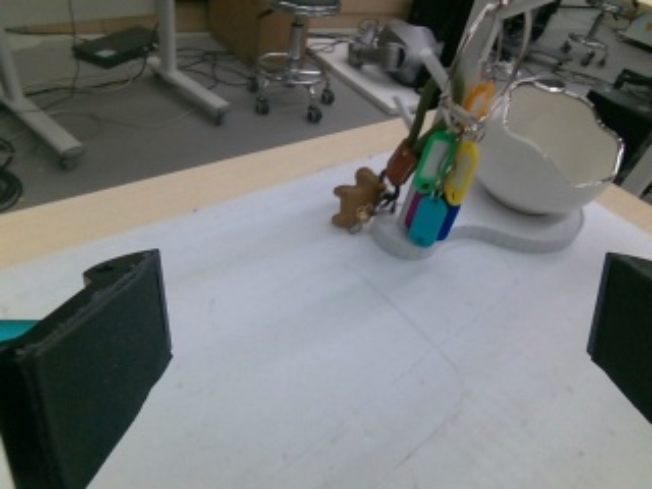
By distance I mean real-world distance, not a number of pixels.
| d(the point at <502, 384>, the point at <630, 386>) | 9in |
| the point at <469, 225> depth (from camera) | 15in |
| the point at <502, 384> z distance from camera | 11in |
| Distance (the point at <243, 335>, the point at <241, 147>) | 55in |
| measured depth of the point at <243, 335> | 11in |
| the point at <308, 420> distance to camera | 10in |
| depth of the point at <241, 147> | 63in |
